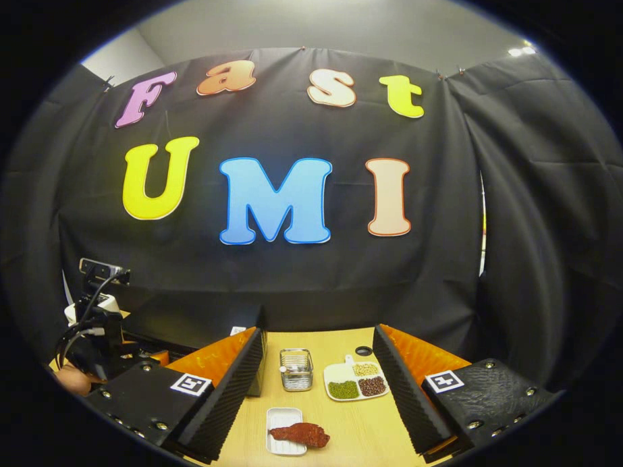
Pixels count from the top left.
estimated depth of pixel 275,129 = 0.622 m.
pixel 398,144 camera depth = 0.672 m.
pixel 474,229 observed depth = 0.668 m.
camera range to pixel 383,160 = 0.668 m.
